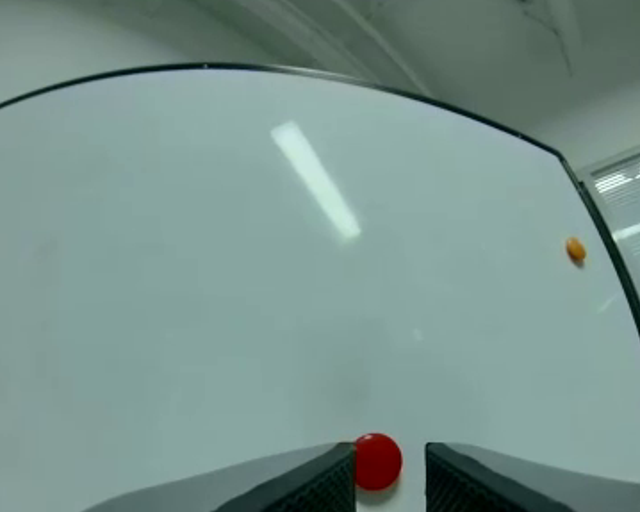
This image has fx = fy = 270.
[INFO] straight-line distance the red magnet @ (375, 464) to the point at (512, 232): 9.4 inches
[INFO] more distant of the red magnet @ (375, 464) / the point at (601, 377): The point at (601, 377)
[INFO] less depth (the point at (298, 420) vs the point at (512, 232)): The point at (298, 420)
[INFO] camera depth of the point at (375, 405): 5.2 inches
[INFO] the point at (528, 109) compared to the point at (418, 254), nearer: The point at (418, 254)
[INFO] distance camera to the point at (177, 120): 10.2 inches
[INFO] 3D distance between the point at (375, 405) and the point at (418, 254): 4.5 inches
